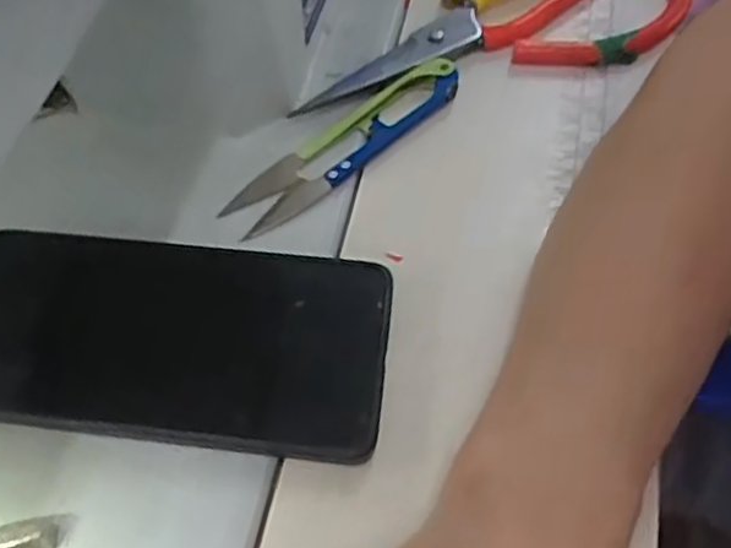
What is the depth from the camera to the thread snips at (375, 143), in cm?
35.1
